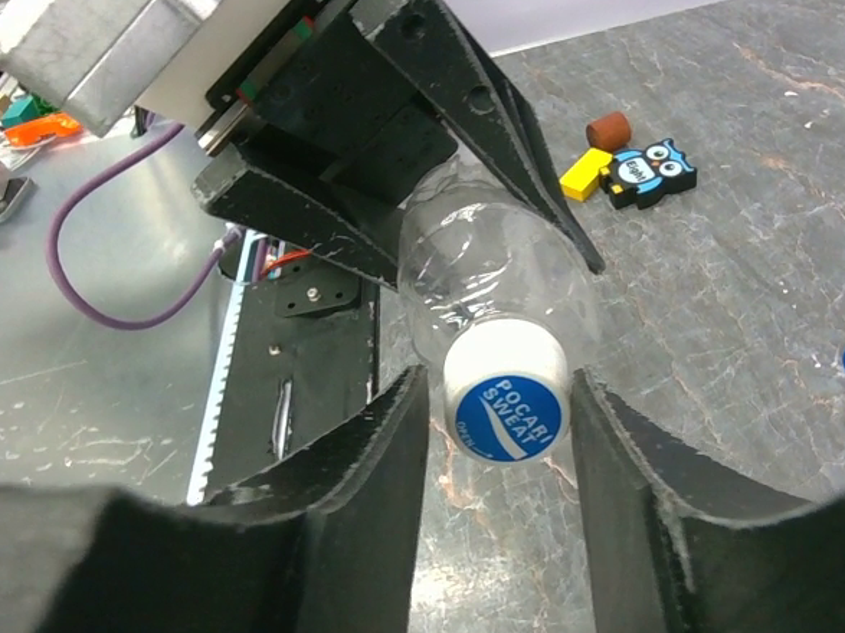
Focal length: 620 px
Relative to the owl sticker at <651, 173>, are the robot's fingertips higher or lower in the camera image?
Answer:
lower
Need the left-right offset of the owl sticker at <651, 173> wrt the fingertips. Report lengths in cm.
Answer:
right by 11.7 centimeters
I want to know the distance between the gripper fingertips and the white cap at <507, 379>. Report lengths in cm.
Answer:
1.3 centimeters
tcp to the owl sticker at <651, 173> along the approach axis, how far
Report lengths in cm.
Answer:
31.4 centimeters
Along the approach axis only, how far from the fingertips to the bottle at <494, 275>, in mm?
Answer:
32 millimeters
